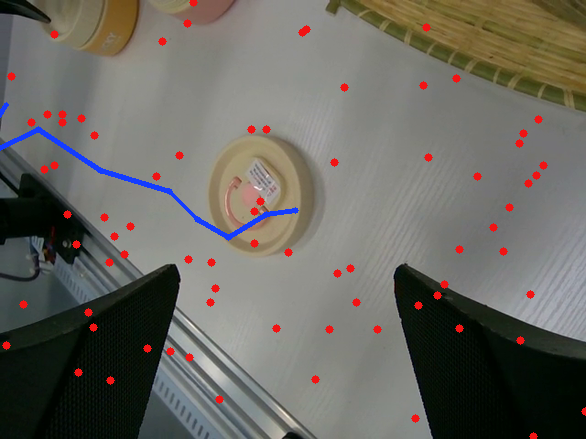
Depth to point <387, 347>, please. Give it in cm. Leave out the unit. 29.6
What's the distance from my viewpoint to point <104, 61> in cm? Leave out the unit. 47.7
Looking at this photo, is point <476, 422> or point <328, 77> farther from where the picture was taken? point <328, 77>
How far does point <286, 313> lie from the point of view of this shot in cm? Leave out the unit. 34.9
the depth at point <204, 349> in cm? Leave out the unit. 41.5
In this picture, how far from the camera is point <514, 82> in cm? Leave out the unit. 22.3
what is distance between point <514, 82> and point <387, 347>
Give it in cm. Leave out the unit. 21.4
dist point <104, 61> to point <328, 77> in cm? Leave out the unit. 34.4
